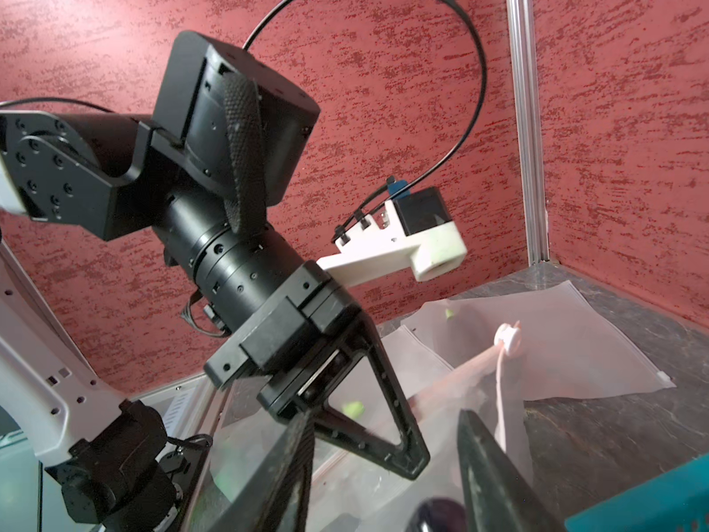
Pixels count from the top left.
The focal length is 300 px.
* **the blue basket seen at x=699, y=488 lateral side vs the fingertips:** Right.
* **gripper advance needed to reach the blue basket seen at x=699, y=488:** 4 cm.
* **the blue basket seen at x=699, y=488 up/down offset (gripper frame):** Down 11 cm.
